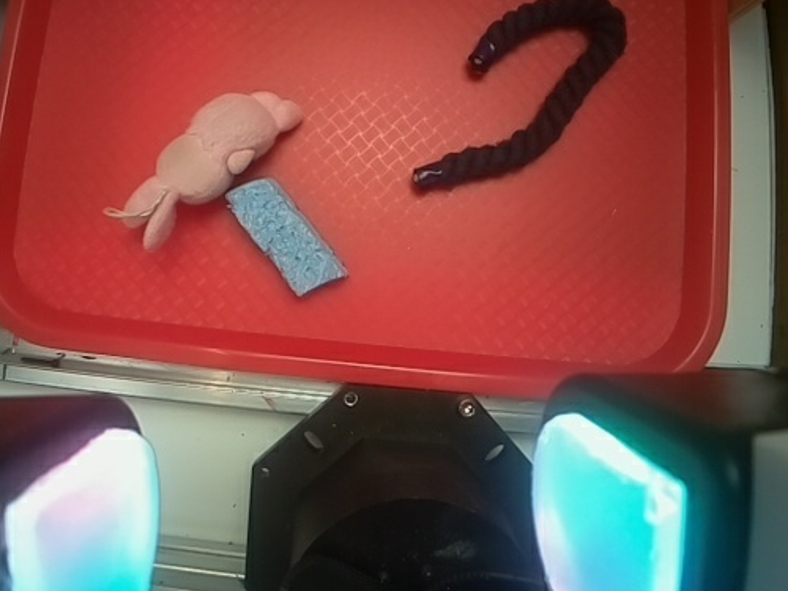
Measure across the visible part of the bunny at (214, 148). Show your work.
True size ≈ 10.2 cm
Opposite edges: (129, 228), (273, 94)
Size in the image = √((273 − 129)² + (228 − 94)²) = 197 px
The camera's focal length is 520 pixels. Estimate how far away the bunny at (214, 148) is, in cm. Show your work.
Depth = focal length × true size ÷ size in the image = 520 × 10.2 ÷ 197 = 26.9 cm
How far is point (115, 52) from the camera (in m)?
0.302
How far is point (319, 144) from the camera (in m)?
0.295
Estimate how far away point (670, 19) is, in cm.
29.7
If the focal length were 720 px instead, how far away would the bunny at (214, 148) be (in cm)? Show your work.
Depth = focal length × true size ÷ size in the image = 720 × 10.2 ÷ 197 = 37.3 cm
